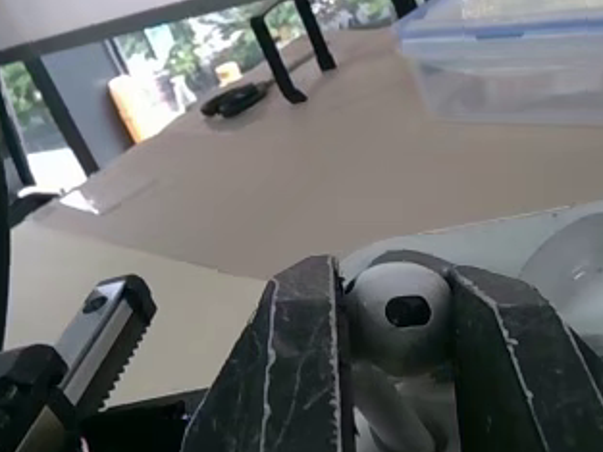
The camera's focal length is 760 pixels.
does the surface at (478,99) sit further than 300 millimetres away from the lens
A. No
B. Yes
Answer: B
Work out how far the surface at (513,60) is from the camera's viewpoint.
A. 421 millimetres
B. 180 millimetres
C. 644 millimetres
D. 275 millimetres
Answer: A
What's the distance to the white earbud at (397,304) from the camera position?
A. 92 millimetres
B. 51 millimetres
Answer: A
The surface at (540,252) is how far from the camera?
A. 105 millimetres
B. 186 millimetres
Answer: A
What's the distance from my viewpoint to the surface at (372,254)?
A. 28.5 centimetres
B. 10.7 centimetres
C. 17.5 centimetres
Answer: B
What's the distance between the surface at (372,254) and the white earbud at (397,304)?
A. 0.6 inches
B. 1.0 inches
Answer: A
